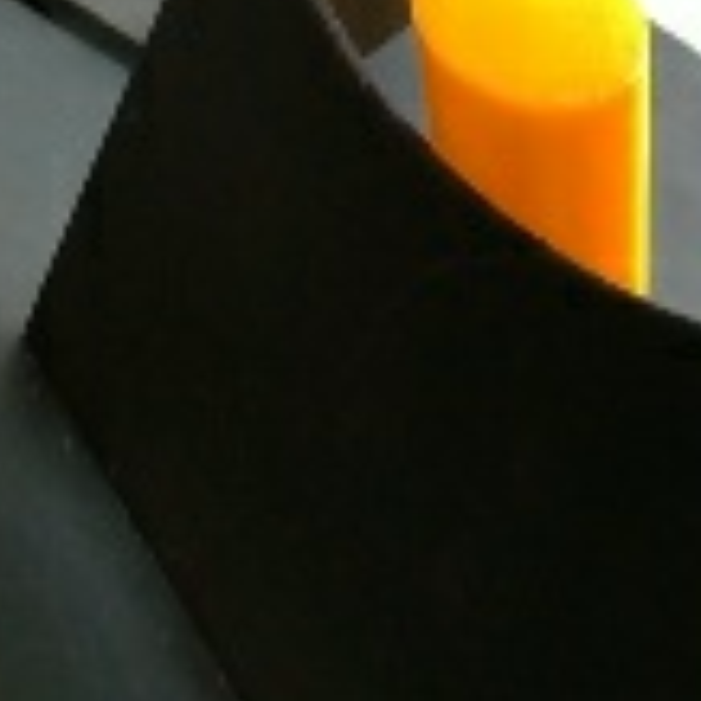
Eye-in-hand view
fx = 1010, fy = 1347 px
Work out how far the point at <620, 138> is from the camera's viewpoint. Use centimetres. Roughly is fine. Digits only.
12

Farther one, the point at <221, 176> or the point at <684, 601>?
point at <221, 176>

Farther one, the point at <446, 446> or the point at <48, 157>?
point at <48, 157>

